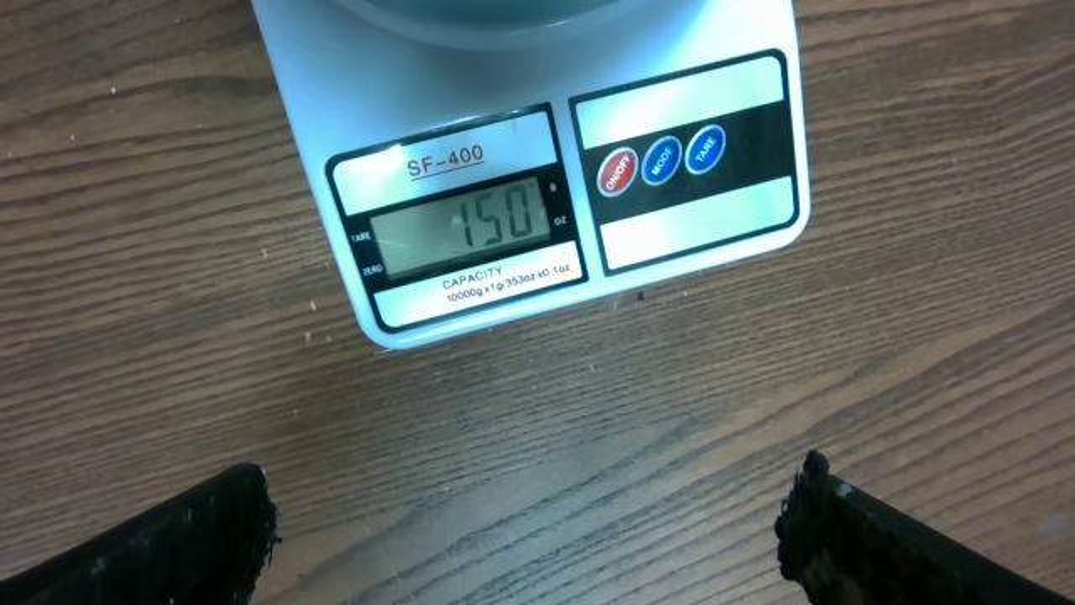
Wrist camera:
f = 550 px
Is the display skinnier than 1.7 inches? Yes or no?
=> Yes
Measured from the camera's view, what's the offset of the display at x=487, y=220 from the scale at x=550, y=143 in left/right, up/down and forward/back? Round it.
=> Left: 1 inch, down: 1 inch and forward: 0 inches
